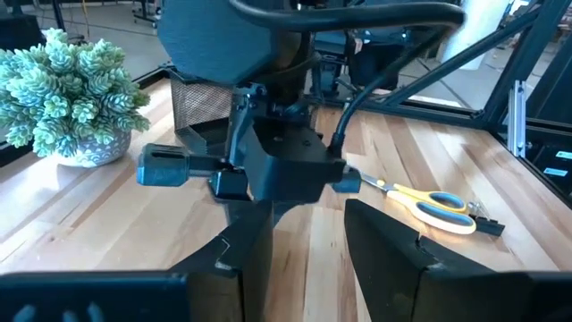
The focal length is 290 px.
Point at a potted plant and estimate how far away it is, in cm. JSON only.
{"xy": [72, 98], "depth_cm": 28.7}
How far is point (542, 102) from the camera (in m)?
2.396
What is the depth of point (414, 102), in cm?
65.5
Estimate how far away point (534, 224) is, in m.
0.363
